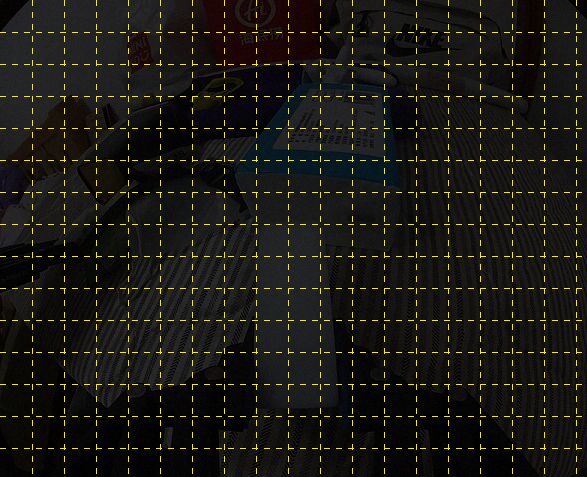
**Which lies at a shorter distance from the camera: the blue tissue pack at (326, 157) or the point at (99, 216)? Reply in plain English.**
The blue tissue pack at (326, 157), by the look of it.

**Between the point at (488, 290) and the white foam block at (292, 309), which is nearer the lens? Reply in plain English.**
Pretty sure it's the white foam block at (292, 309).

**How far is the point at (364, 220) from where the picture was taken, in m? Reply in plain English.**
0.141 meters, roughly.

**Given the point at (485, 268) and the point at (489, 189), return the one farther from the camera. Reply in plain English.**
the point at (489, 189)

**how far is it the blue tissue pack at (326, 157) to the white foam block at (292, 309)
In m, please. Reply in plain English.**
Approximately 0.081 meters.

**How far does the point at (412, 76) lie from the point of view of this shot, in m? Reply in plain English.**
Depth: 0.348 meters.

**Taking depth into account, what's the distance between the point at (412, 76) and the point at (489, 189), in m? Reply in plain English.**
roughly 0.281 meters

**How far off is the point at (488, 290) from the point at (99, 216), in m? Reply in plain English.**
About 0.313 meters, straight-line.

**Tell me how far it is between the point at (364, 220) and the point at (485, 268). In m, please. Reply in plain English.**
About 0.095 meters apart.

